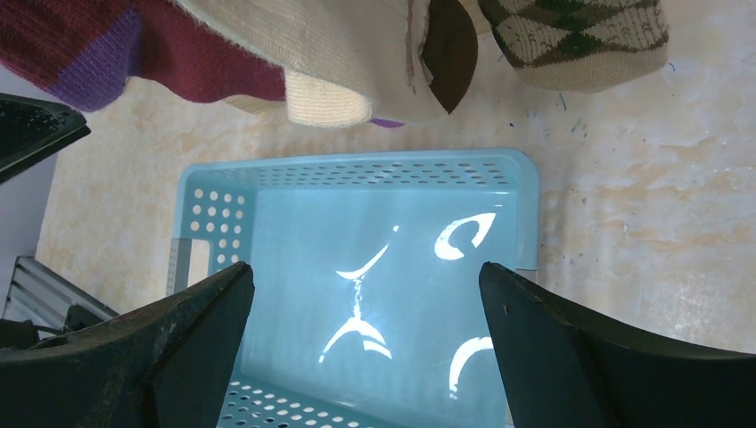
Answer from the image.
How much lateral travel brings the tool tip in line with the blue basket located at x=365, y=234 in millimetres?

7mm to the left

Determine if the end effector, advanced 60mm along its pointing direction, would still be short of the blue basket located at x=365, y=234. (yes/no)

yes

